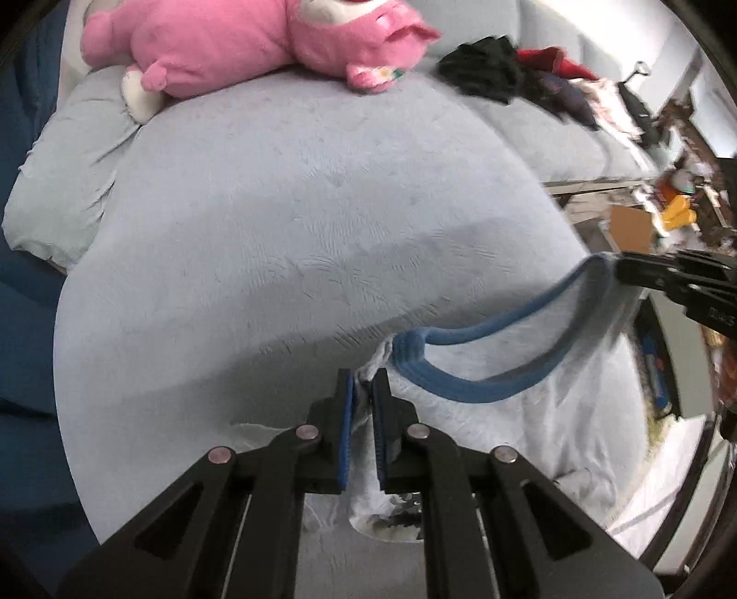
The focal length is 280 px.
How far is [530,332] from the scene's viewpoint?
22.3cm

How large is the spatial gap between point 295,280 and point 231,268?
0.194 ft

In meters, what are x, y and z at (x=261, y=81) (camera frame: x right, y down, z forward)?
(-0.192, -0.418, 0.396)

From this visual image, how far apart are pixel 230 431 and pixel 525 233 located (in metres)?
0.351

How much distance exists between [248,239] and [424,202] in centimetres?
17.8

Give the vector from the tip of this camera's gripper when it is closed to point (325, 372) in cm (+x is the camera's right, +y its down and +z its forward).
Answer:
(-2.6, 1.7, 6.7)

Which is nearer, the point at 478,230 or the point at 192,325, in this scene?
the point at 192,325

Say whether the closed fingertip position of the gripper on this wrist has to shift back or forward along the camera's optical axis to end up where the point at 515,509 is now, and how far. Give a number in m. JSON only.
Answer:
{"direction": "back", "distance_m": 0.085}

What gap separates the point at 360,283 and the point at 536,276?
0.615 ft

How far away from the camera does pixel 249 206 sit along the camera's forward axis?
10.03 inches

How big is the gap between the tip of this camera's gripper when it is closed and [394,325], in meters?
0.092

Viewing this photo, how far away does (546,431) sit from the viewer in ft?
0.638

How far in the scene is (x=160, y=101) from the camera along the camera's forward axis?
378 millimetres

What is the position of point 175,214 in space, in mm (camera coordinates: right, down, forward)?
(-201, -93, 247)

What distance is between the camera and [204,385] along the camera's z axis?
0.185 metres

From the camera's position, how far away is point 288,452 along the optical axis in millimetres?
70

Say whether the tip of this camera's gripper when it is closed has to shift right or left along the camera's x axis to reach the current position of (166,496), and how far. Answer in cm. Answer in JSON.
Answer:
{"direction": "left", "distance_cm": 5.3}

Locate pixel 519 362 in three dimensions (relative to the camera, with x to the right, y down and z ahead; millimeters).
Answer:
(135, 53, 212)

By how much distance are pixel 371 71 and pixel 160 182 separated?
38.3cm

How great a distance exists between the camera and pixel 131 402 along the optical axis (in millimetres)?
170

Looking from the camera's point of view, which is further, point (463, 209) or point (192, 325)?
point (463, 209)

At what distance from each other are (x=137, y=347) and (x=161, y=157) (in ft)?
0.918

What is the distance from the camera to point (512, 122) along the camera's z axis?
49.7 centimetres

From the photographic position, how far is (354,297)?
0.224 metres

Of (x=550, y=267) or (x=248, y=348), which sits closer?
(x=248, y=348)
